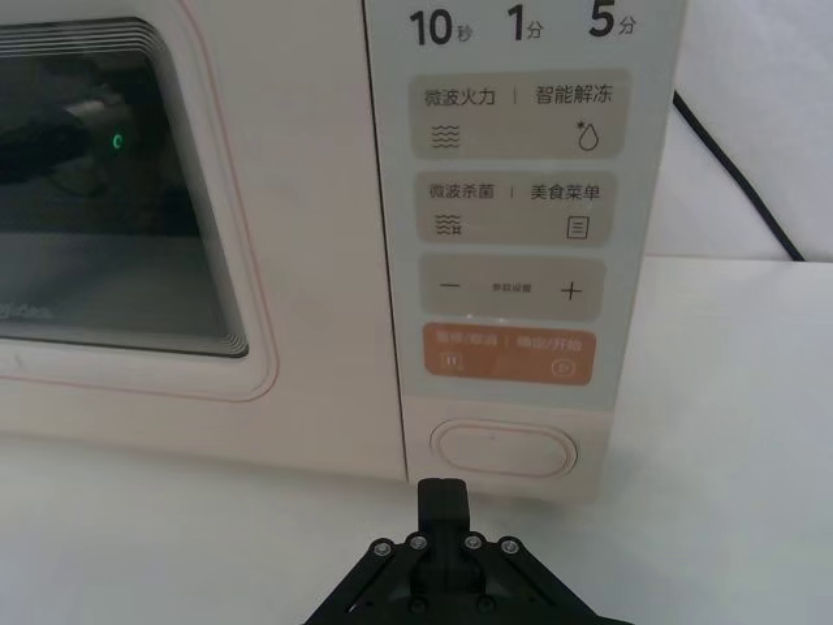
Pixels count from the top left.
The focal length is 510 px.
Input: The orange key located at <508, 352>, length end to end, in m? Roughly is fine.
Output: 0.06 metres
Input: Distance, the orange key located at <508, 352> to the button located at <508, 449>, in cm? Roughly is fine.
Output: 5 centimetres
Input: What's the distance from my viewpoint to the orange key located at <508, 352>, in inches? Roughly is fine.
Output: 7 inches
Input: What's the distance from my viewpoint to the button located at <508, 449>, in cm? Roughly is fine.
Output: 20 centimetres
